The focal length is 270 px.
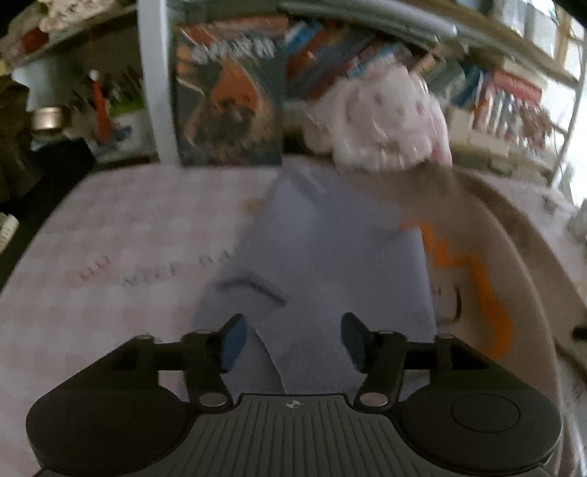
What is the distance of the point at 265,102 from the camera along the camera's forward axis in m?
0.338

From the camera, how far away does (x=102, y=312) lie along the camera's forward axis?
20.3 cm

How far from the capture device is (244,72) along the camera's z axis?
0.315m

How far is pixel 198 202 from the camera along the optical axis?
0.326 metres

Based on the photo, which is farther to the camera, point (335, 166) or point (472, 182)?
point (335, 166)

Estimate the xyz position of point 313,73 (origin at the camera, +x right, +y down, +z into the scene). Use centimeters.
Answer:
(3.4, -31.9, 41.2)

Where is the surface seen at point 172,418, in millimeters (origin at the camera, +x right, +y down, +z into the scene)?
(-28, 38, 50)

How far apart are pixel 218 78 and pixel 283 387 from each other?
38.3 centimetres

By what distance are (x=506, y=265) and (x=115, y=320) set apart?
0.369 meters

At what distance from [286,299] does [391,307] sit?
0.086 meters

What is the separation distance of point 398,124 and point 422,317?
26.8 centimetres

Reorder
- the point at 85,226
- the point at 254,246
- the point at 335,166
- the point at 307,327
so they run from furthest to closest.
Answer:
the point at 335,166 > the point at 85,226 > the point at 254,246 > the point at 307,327

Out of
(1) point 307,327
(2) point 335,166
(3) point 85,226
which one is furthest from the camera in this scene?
(2) point 335,166

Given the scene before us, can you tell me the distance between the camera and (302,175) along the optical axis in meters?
0.360

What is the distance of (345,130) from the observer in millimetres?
357

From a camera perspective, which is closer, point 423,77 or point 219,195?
point 219,195

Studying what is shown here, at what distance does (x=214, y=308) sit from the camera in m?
0.208

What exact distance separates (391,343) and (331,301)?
128 mm

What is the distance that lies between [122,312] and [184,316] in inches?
2.47

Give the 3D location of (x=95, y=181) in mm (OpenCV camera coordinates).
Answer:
(-350, -125, 377)

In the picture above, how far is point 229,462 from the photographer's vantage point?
40 millimetres

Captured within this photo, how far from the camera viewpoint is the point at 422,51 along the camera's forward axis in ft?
1.252

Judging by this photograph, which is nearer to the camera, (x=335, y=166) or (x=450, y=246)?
(x=450, y=246)
